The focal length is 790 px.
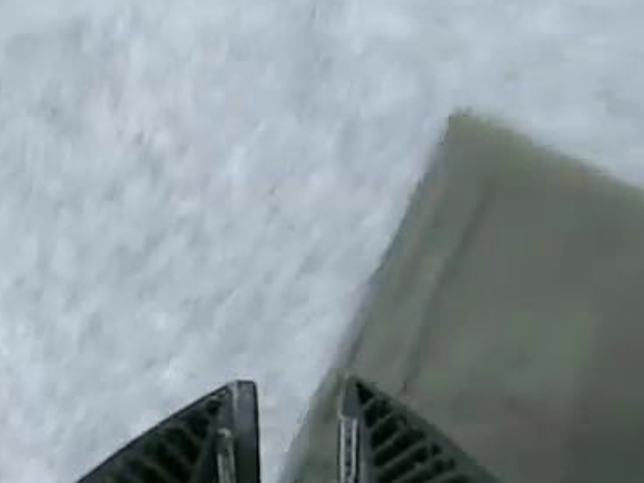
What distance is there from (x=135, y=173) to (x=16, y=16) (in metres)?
0.063

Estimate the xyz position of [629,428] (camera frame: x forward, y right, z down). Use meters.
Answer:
(0.259, 0.099, 0.060)

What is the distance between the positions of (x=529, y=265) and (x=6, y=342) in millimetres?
171

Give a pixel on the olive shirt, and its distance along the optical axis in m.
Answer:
[589, 391], 0.259 m

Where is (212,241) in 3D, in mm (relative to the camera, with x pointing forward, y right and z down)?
(255, -36, 0)

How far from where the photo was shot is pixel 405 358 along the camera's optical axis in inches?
10.08

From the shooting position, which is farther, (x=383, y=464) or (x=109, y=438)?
(x=109, y=438)

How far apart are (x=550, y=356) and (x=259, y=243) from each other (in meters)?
0.101

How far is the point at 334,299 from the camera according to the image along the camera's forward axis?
0.256 metres

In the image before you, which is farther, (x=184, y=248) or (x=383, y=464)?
(x=184, y=248)

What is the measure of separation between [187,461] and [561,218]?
0.184 m

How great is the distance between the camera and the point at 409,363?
0.256 metres

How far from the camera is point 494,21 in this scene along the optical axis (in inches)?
10.29

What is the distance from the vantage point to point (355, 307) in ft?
0.842

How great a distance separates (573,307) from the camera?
260 millimetres

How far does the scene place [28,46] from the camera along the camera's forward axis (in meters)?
0.254

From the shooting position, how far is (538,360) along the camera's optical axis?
25.8 cm
